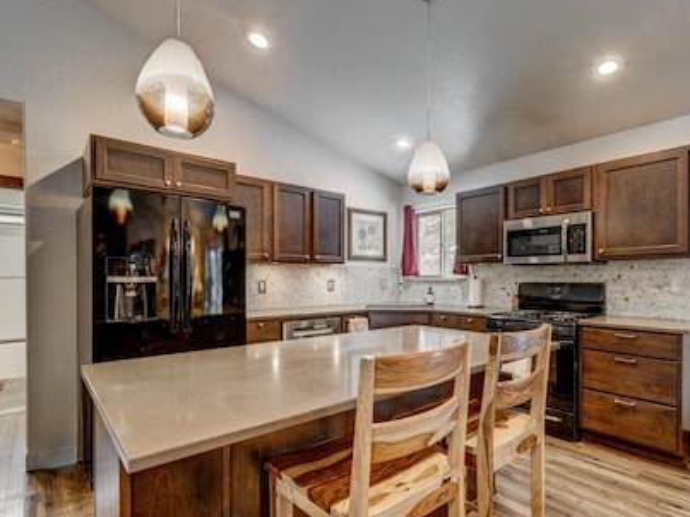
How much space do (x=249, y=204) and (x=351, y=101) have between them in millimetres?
1333

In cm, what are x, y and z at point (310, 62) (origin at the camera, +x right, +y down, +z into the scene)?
(-24, -151, 328)

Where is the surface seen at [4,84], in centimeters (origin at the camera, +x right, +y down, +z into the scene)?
(-228, -117, 306)

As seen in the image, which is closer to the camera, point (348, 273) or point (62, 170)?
point (62, 170)

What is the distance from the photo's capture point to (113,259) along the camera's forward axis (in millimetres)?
2800

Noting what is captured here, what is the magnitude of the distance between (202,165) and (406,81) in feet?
5.59

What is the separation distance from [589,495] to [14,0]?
16.3ft

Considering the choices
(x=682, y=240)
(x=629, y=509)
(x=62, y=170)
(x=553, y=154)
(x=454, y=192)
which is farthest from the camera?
(x=454, y=192)

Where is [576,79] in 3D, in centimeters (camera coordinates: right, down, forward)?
(165, -126, 279)

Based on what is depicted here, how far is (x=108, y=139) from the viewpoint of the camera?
2914 mm

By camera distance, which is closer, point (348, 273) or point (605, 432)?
point (605, 432)

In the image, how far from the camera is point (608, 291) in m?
3.38

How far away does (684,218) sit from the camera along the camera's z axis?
2.70 metres

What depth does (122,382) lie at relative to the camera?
4.86ft

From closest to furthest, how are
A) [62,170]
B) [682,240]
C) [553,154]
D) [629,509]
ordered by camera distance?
[629,509], [682,240], [62,170], [553,154]

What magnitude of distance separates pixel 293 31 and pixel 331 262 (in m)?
2.20

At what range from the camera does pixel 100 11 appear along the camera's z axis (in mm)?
3417

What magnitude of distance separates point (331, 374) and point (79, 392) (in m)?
2.52

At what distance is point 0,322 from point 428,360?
7326 millimetres

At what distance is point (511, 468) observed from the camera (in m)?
2.60

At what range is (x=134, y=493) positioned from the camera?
1.10m

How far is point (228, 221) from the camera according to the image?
10.7 ft

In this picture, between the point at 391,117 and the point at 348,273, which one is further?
the point at 348,273
